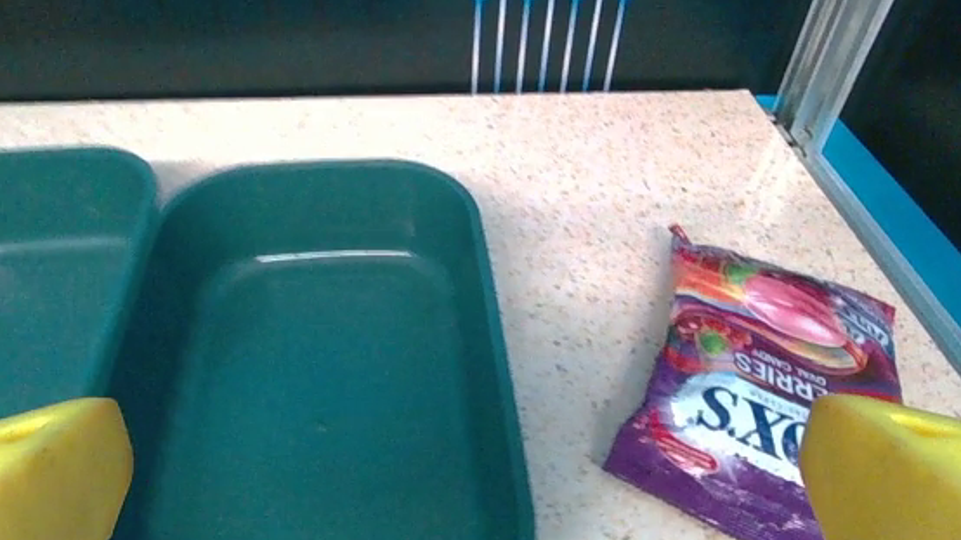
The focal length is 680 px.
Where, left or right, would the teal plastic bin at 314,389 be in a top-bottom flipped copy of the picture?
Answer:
Left.
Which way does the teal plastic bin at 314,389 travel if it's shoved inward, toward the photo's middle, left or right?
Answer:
Right.
